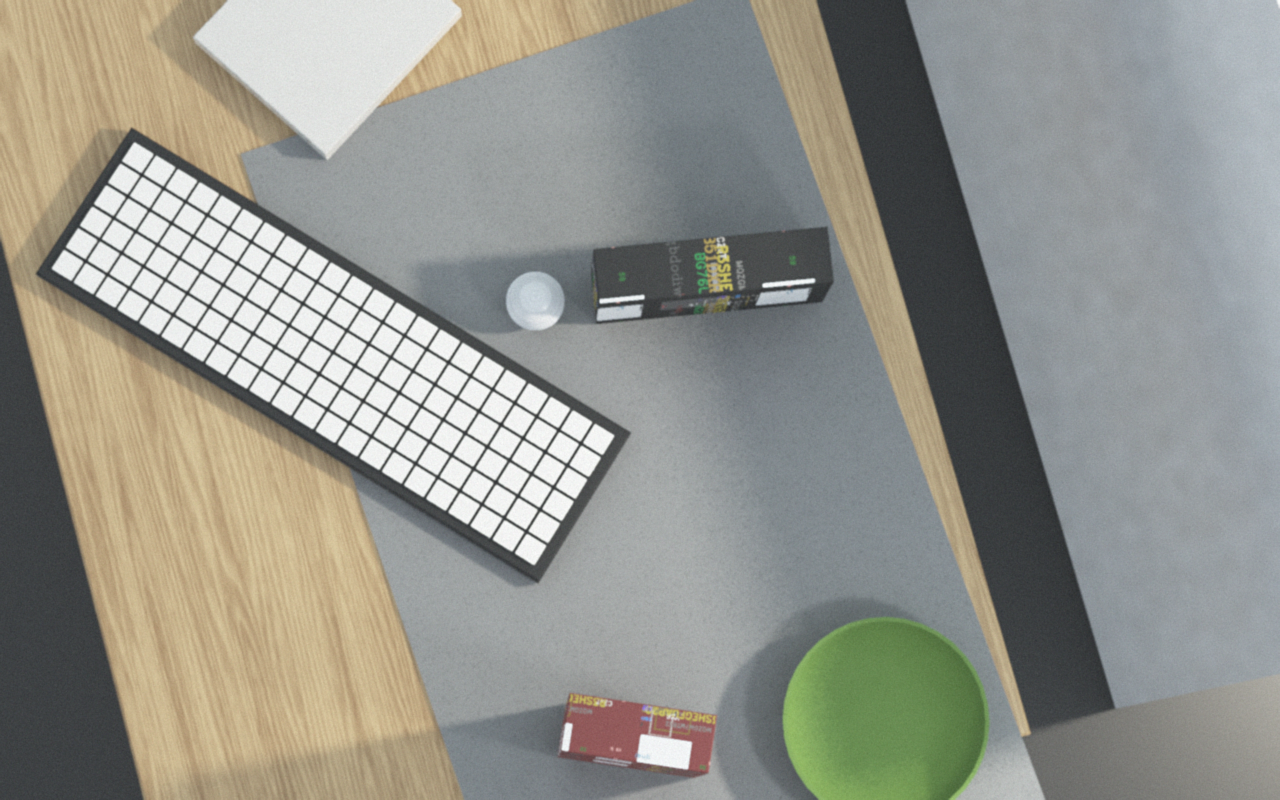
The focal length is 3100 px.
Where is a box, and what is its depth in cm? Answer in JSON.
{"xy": [637, 736], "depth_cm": 208.0}
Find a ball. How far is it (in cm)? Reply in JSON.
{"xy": [535, 301], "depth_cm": 225.4}
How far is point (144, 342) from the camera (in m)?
2.284
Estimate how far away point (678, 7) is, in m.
2.332
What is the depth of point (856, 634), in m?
2.248
